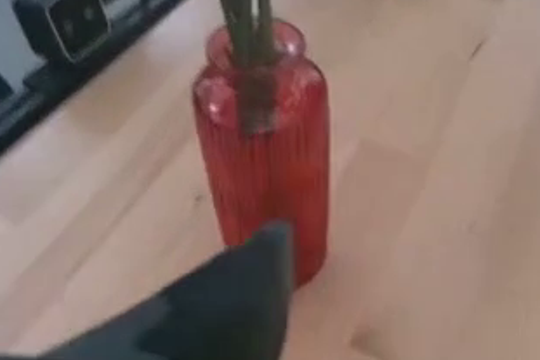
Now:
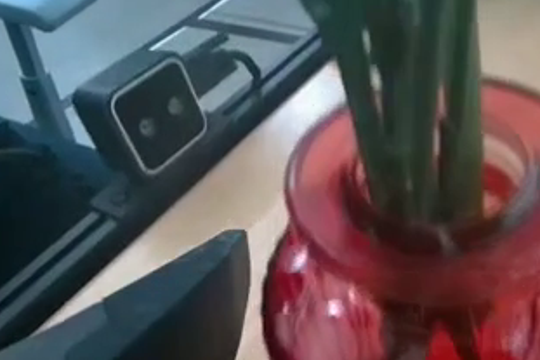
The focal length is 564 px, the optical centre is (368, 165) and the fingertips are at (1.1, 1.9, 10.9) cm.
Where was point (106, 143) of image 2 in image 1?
[39, 37]
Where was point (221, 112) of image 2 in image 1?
[118, 19]
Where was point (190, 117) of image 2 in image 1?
[98, 22]
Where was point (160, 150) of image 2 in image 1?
[76, 45]
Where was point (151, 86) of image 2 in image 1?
out of view
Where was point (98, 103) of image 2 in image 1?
[35, 8]
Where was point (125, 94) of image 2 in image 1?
[56, 3]
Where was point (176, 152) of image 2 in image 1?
[88, 46]
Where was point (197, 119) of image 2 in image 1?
[103, 23]
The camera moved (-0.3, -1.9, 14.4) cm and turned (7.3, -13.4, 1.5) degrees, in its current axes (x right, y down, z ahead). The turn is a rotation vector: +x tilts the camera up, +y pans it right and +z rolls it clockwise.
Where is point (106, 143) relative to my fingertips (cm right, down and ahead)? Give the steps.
Same point in image 1: (39, 37)
Lens distortion: small
Without the rotation = (39, 37) rotated by (-7.3, 13.4, -1.5) degrees = (199, 126)
Disparity in x = 199 - 106 = 93 px
Pixels from centre = 199 - 368 = -169 px
Depth = (focal length · move right - pixels from centre · move ahead) / disparity = (564 · (-0.3) - (-169) · 14.4) / 93 = (-169.2 - (-2433.6)) / 93 = 2264.4 / 93 = 24.3 cm
Right of the camera = (x - centre x) · depth / focal length = (106 - 368) · 24.3 / 564 = -11.3 cm
Down from the camera = (y - centre y) · depth / focal length = (143 - 165) · 24.3 / 564 = -0.9 cm
Offset = (right, down, depth) - fingertips = (-11.3, -0.9, 24.3) - (1.1, 1.9, 10.9) = (-12.4, -2.8, 13.4) cm
Between the fingers? no
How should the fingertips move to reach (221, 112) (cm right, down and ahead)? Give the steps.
Same point in image 1: (118, 19)
Lens distortion: small
Without the rotation = (118, 19) rotated by (-7.3, 13.4, -1.5) degrees = (265, 106)
Disparity in x = 265 - 221 = 44 px
Pixels from centre = 265 - 368 = -103 px
Depth = (focal length · move right - pixels from centre · move ahead) / disparity = (564 · (-0.3) - (-103) · 14.4) / 44 = (-169.2 - (-1483.2)) / 44 = 1314 / 44 = 29.9 cm
Right of the camera = (x - centre x) · depth / focal length = (221 - 368) · 29.9 / 564 = -7.8 cm
Down from the camera = (y - centre y) · depth / focal length = (112 - 165) · 29.9 / 564 = -2.8 cm
Offset = (right, down, depth) - fingertips = (-7.8, -2.8, 29.9) - (1.1, 1.9, 10.9) = (-8.9, -4.7, 19.0) cm
Between the fingers? no
